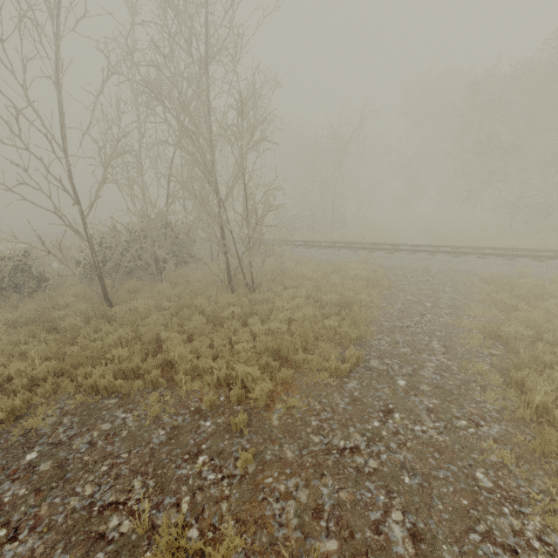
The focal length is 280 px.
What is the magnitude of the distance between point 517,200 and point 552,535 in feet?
81.7

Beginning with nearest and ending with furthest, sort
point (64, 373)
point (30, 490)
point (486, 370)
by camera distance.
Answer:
1. point (30, 490)
2. point (486, 370)
3. point (64, 373)

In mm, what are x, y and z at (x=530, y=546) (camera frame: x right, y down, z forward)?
(2904, 3085, 3221)

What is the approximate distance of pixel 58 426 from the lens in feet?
17.7

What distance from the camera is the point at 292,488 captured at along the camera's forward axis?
4004 mm

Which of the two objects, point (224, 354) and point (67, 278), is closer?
point (224, 354)

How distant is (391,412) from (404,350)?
7.97 feet

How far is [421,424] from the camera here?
4.97 m

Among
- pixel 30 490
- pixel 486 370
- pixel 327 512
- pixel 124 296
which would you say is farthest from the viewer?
pixel 124 296

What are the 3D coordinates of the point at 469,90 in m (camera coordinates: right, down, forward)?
(13.82, -13.69, 20.23)

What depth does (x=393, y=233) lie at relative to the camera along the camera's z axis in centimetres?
2367

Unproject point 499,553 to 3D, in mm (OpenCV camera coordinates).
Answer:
(2506, 3121, 3176)

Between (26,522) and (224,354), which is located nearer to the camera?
(26,522)

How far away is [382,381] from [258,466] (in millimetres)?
3224

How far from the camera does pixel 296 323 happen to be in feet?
26.5

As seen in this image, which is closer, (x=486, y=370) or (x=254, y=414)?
(x=254, y=414)

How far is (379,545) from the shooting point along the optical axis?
130 inches

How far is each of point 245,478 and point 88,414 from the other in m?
3.68

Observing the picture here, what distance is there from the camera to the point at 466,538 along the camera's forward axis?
3326 millimetres

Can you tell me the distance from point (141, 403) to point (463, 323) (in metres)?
8.79

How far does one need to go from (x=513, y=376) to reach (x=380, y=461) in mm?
3443

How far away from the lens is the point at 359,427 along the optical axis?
4973mm
